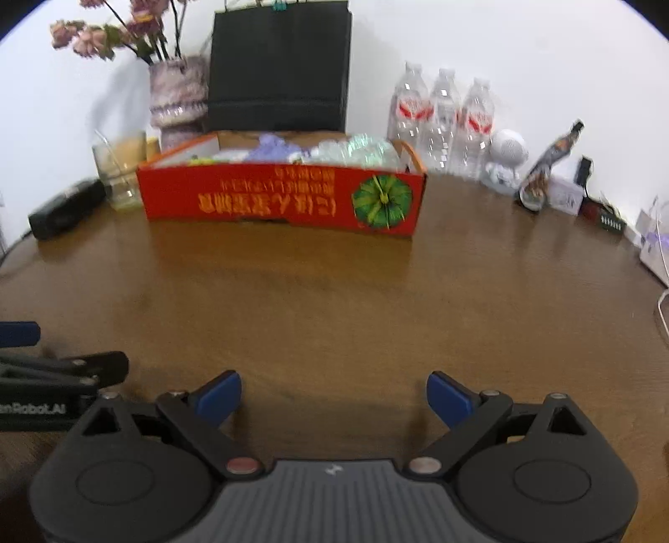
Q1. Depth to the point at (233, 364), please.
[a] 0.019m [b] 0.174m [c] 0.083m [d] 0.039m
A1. b

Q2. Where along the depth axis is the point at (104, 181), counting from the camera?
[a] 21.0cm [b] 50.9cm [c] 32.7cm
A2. c

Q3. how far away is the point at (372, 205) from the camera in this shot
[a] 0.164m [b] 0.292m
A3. b

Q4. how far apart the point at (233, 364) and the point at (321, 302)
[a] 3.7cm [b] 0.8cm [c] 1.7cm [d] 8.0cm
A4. d

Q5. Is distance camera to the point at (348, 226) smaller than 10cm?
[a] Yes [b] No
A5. b

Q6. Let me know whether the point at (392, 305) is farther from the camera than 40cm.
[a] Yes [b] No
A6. b

